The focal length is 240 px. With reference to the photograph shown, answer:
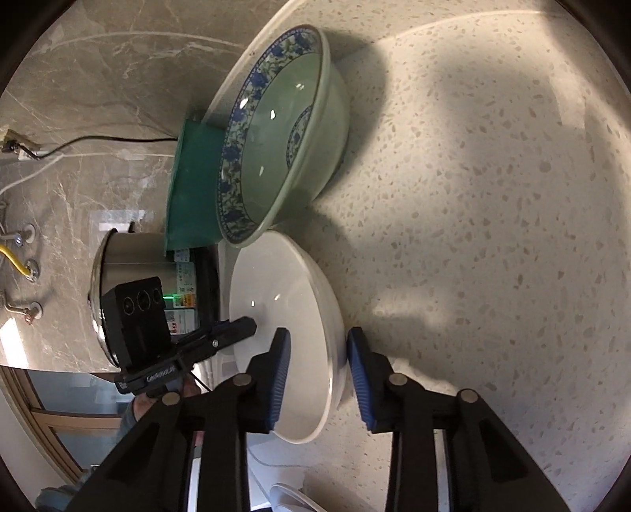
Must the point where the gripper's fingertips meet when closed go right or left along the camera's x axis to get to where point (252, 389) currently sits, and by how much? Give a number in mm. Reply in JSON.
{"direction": "left", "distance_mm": 23}

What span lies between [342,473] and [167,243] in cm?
30.8

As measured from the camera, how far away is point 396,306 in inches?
4.19

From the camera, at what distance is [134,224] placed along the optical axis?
40.7cm

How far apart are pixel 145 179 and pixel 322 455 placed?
0.643 m

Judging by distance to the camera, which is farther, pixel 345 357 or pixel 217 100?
pixel 217 100

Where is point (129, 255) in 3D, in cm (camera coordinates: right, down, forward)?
(-29.4, -2.5, 29.8)

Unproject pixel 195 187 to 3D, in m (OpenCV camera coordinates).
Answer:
(-0.135, -0.094, 0.235)

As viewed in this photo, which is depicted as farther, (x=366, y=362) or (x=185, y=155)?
(x=185, y=155)

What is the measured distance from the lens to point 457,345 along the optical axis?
0.266 ft

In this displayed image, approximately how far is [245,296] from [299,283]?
0.075 meters

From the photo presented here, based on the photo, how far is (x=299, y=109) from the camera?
0.168 meters

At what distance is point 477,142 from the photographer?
0.225 ft

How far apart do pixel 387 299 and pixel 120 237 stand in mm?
421

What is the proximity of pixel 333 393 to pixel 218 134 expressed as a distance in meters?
0.313

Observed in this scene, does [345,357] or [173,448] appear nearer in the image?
[173,448]

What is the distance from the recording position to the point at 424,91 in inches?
3.25

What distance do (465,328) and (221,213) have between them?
7.47 inches

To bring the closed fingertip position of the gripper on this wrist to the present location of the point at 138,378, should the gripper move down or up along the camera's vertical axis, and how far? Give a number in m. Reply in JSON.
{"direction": "down", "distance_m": 0.047}

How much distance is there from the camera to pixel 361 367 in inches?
3.55

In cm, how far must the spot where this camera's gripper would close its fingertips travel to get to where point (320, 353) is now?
2.4

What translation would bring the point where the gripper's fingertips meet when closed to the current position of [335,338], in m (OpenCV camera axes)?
(0.009, -0.003, -0.012)

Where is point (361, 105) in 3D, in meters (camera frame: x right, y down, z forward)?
(0.027, -0.098, 0.116)

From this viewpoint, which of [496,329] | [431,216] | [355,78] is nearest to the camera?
[496,329]

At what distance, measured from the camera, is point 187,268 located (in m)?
0.351

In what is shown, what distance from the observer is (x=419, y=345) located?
0.315 feet

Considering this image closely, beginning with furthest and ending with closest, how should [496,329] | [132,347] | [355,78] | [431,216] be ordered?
[132,347] → [355,78] → [431,216] → [496,329]
